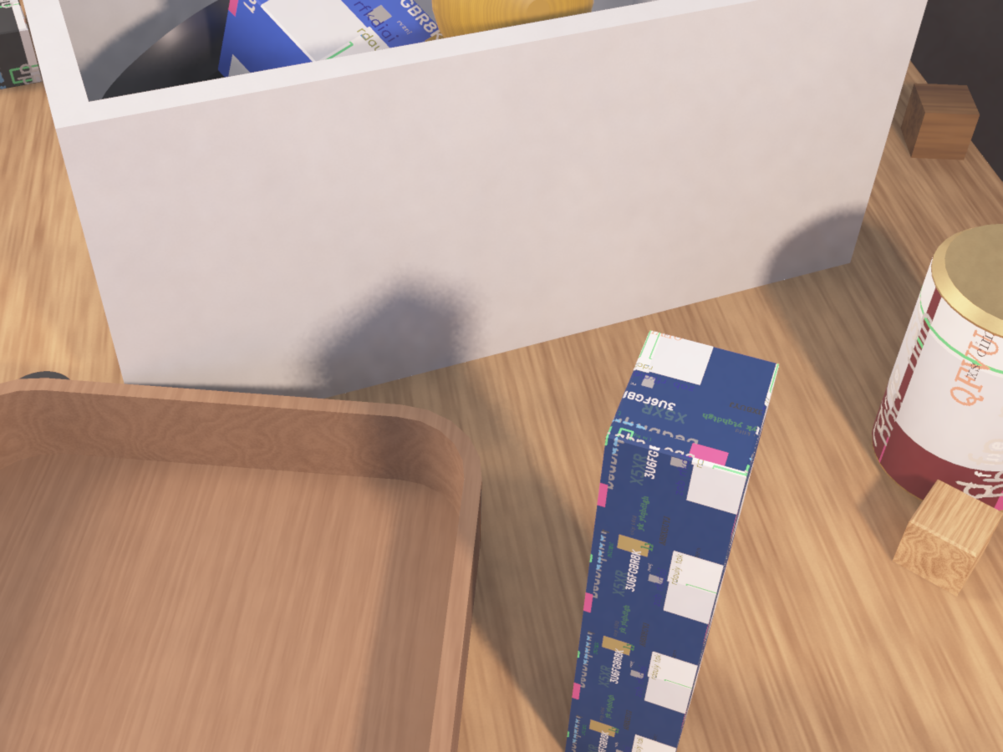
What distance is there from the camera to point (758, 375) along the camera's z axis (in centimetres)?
35.2

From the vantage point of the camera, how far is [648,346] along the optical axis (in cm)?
35.9

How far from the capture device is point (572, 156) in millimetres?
541

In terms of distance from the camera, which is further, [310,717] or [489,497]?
[489,497]

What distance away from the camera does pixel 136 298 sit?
0.504 meters

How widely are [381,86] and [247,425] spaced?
156mm

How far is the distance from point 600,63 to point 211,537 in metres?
0.257

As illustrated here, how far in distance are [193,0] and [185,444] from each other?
28.4cm

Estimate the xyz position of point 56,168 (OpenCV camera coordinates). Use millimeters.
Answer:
(-256, -119, 708)

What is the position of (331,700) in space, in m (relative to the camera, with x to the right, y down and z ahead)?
(-0.065, 0.123, 0.468)

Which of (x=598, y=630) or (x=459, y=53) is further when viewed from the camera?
(x=459, y=53)

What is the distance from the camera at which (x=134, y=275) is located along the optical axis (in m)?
0.496

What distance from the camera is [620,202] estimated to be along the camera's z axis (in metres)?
0.571

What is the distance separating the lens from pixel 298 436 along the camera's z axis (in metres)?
0.531

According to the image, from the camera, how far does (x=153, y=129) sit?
1.493ft

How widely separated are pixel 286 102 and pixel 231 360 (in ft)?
0.427

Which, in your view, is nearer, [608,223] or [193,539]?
[193,539]
